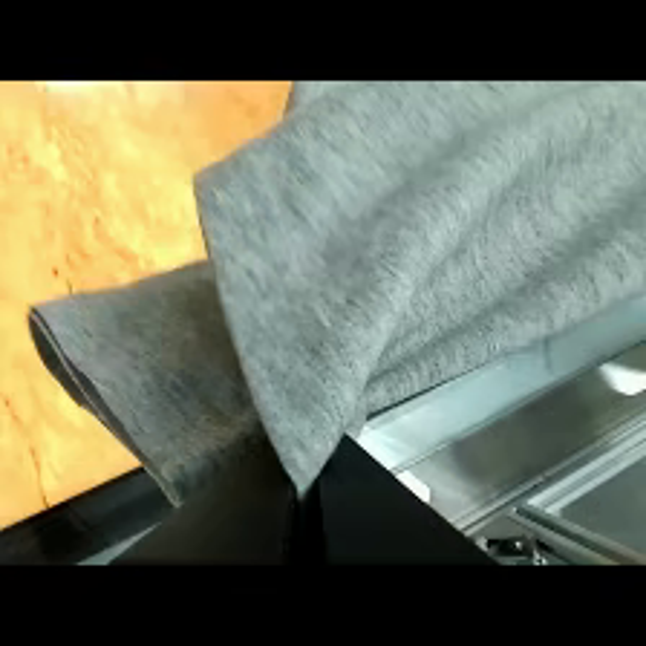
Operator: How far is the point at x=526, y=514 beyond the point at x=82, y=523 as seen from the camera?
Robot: Approximately 3.3 inches.
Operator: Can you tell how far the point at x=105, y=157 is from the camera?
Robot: Approximately 13.2 inches.
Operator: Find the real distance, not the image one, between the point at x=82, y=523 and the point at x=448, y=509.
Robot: Approximately 8.9 inches.
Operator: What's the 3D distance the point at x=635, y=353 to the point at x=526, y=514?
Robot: Approximately 5.9 inches.
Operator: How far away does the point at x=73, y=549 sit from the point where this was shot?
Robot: Approximately 13.9 inches.
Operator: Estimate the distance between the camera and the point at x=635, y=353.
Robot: Approximately 19.5 inches.
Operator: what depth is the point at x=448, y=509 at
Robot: Approximately 17.5 inches.
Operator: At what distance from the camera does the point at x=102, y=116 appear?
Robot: Approximately 13.1 inches.
